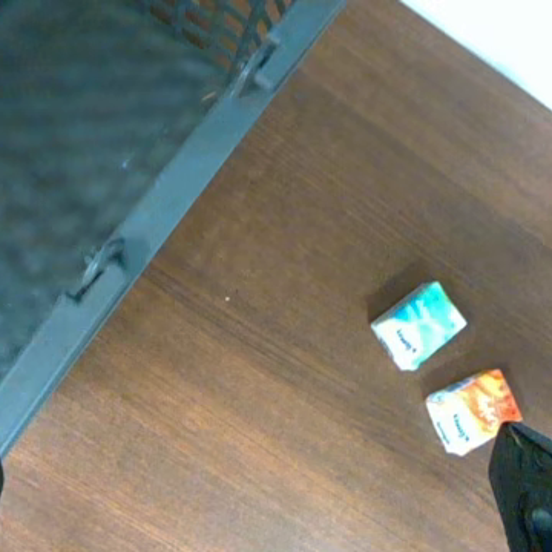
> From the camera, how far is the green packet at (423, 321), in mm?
I'd estimate 461 millimetres.
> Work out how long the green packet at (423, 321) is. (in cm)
around 7.7 centimetres
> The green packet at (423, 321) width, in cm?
Maybe 5.5 centimetres.
